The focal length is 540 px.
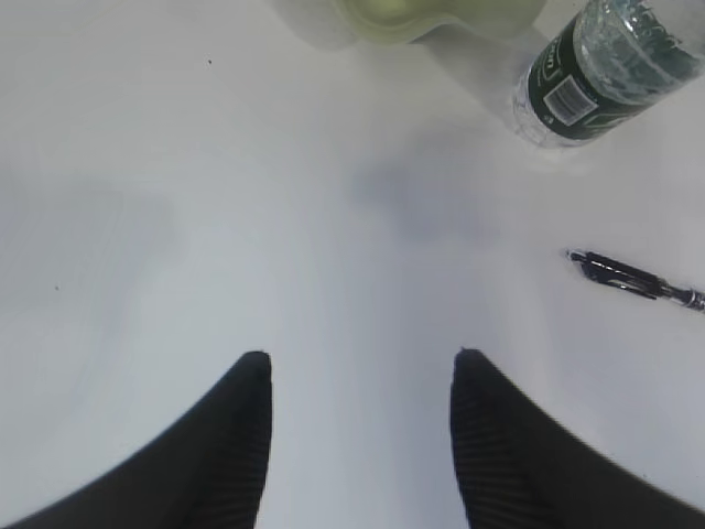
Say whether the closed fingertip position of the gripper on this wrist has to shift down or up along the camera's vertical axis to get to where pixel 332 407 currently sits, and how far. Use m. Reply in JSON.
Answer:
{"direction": "down", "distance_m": 0.060}

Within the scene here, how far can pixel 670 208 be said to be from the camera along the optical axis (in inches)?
13.54

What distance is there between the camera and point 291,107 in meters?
0.332

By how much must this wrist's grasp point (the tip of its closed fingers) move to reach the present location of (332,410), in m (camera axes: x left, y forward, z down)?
(0.014, 0.191, 0.062)

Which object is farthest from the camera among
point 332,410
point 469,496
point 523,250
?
point 523,250

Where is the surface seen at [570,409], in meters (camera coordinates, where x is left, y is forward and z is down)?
(-0.129, 0.323, 0.096)

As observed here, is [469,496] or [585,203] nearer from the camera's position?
[469,496]

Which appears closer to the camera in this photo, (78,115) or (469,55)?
(78,115)

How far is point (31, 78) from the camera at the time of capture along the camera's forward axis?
321mm

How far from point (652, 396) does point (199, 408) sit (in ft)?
1.047

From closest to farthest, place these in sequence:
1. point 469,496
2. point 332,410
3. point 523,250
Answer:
point 469,496 < point 332,410 < point 523,250

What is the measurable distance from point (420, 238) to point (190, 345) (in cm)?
14.8

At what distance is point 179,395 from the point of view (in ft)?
1.003

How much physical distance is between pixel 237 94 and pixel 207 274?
0.111m

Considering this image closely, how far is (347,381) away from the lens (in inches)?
12.36

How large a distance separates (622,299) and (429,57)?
19.2cm

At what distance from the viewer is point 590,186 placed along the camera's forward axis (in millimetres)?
342

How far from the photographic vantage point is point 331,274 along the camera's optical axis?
0.321 metres

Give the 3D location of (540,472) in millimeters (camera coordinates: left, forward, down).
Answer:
(-25, 73, 30)

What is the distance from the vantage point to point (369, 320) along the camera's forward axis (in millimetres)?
320

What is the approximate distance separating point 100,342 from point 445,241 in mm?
207

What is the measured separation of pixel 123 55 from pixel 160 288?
0.465ft

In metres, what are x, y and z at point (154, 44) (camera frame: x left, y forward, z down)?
(0.120, 0.330, -0.122)

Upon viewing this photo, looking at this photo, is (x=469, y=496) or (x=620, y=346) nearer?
(x=469, y=496)

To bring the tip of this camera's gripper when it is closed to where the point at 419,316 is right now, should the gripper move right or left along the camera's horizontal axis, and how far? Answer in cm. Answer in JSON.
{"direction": "right", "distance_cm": 3.7}

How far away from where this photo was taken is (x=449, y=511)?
31.0 cm

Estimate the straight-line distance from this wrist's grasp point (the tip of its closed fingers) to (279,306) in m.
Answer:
0.201
